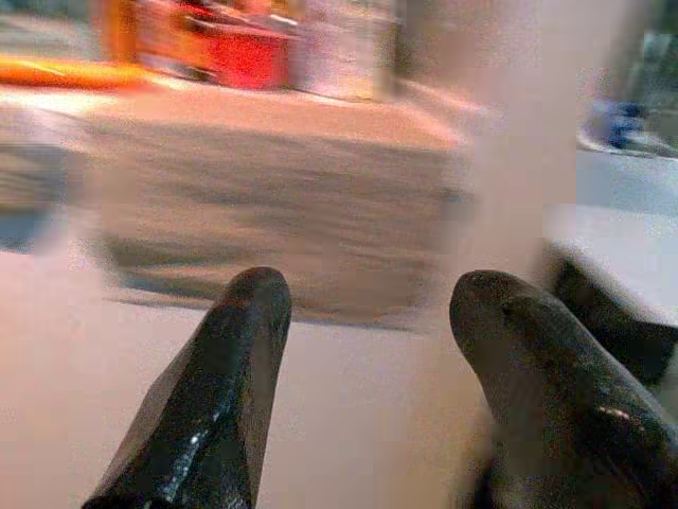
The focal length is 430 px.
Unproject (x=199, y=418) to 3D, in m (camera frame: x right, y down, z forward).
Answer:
(-0.018, 0.022, 0.056)

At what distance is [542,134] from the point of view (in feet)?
1.125

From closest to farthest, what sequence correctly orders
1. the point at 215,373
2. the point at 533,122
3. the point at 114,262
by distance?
the point at 215,373 → the point at 533,122 → the point at 114,262

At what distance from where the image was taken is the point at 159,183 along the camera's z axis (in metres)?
0.360

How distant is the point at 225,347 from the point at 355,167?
296mm

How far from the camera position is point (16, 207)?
385 millimetres

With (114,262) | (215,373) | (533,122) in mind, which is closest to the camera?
(215,373)

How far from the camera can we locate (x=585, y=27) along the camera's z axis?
0.311 m

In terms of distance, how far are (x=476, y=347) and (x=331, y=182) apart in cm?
27.5

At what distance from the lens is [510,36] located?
317 mm

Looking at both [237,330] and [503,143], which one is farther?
[503,143]

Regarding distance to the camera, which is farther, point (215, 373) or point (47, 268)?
point (47, 268)

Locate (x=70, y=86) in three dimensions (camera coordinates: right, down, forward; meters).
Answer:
(-0.271, -0.167, 0.433)

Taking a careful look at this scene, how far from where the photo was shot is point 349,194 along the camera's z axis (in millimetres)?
358

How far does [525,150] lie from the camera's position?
0.347 m

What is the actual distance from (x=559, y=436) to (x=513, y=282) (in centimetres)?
3.2

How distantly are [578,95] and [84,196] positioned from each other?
1.347ft

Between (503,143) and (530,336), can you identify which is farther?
(503,143)

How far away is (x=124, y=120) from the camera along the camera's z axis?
1.127 feet

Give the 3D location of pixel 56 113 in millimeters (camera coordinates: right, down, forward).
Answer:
(-227, -111, 347)

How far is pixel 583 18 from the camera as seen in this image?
0.309 m

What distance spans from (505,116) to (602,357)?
0.313m

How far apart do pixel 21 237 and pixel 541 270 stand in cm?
48.9
